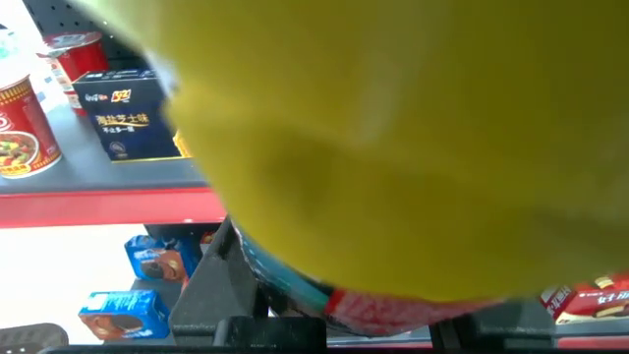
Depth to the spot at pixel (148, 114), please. 364 mm.
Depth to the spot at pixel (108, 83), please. 343 mm.
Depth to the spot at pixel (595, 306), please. 610 mm.
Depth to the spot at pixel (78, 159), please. 403 mm.
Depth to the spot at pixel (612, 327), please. 634 mm.
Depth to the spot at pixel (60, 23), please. 518 mm.
